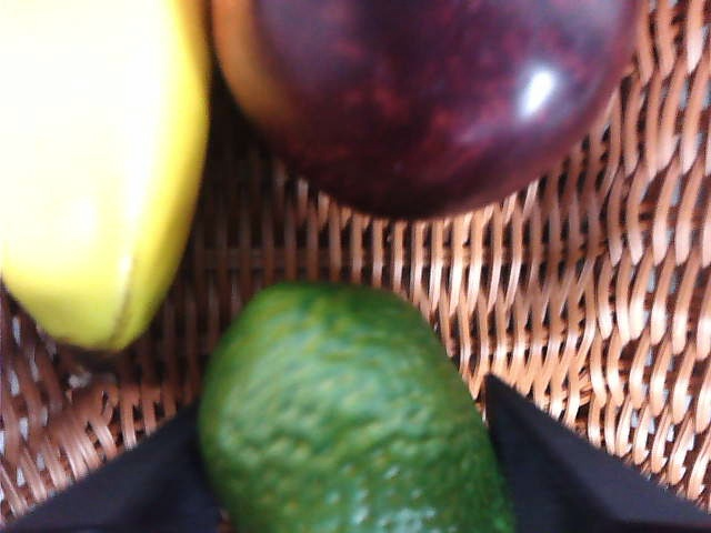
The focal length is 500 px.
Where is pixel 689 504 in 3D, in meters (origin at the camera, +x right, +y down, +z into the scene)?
(0.045, 0.033, 0.070)

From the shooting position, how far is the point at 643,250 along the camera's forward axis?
0.436ft

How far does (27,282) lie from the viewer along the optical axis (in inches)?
3.40

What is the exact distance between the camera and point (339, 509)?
0.244 ft

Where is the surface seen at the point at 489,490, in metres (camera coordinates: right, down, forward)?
(0.022, 0.039, 0.088)

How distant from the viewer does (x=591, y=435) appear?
14.7 centimetres

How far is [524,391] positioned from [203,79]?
0.382 feet

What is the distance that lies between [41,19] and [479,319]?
116 mm

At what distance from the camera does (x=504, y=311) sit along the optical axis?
0.462 feet

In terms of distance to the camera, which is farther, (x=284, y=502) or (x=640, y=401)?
(x=640, y=401)

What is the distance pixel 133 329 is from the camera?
0.308 ft

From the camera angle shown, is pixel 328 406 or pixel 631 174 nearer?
pixel 328 406

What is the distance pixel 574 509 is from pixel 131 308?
8.2cm

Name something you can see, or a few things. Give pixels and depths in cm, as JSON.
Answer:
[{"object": "basket", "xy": [556, 289], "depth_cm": 14.2}, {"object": "dark maroon fruit", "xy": [422, 100], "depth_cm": 7.3}, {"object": "yellow fruit", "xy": [90, 167], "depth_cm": 8.3}, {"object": "avocado", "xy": [346, 422], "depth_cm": 7.8}]

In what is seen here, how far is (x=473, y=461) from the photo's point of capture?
86 millimetres

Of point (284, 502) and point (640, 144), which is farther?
point (640, 144)

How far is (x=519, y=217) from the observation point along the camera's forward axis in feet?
0.445

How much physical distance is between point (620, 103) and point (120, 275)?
0.123m
